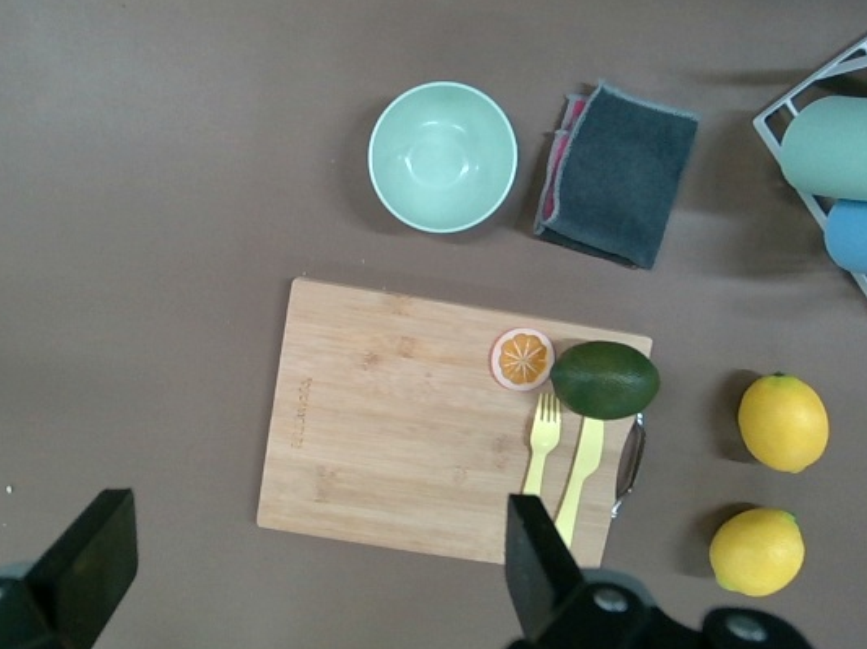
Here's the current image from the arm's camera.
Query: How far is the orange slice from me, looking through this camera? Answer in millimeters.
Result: approx. 563 mm
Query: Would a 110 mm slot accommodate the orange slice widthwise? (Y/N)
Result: Y
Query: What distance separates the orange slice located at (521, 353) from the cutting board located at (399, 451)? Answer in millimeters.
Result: approx. 143 mm
